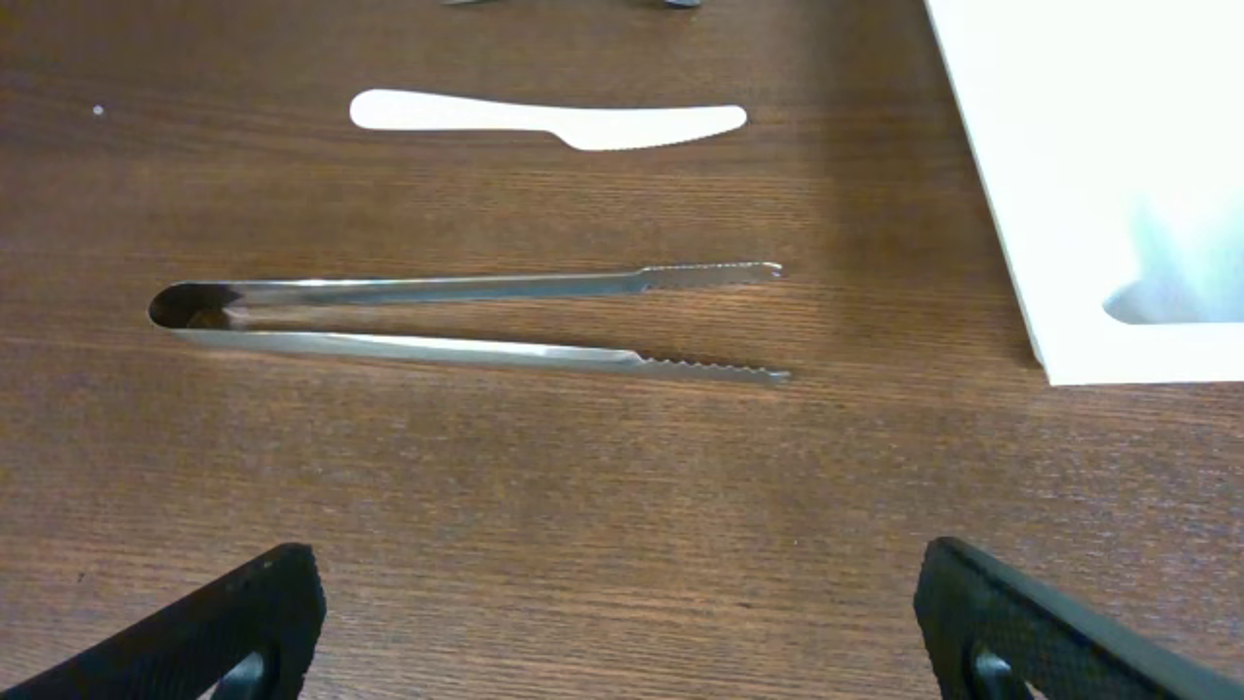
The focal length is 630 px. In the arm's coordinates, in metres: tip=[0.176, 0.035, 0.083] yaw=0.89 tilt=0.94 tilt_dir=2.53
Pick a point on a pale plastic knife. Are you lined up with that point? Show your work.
Pale plastic knife: at (391, 109)
Spot straight below the gripper: (653, 623)
Error right in the picture ≈ -0.116 m
Error up in the picture ≈ 0.215 m
Picture right, in the arm's axes = (cos(yaw), sin(yaw)) = (cos(0.89), sin(0.89)) = (0.629, 0.777)
Picture up, in the arm's axes = (-sin(yaw), cos(yaw)) = (-0.777, 0.629)
Move = error right · picture right + error up · picture up = -0.116 · (0.629, 0.777) + 0.215 · (-0.777, 0.629) = (-0.240, 0.045) m
New position = tip + move = (0.176, 0.035) + (-0.240, 0.045) = (-0.064, 0.080) m
Length of the move = √((-0.240)² + 0.045²) = 0.244 m
Lined up (within 0.02 m)? 0.244 ≥ 0.02, so no
